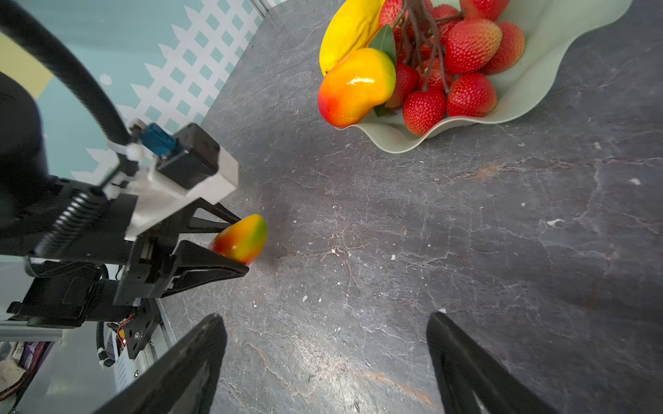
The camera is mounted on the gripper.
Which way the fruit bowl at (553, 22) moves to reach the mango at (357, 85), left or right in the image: left.
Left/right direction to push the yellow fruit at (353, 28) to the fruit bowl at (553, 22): right.
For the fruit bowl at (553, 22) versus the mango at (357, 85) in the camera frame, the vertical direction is up.
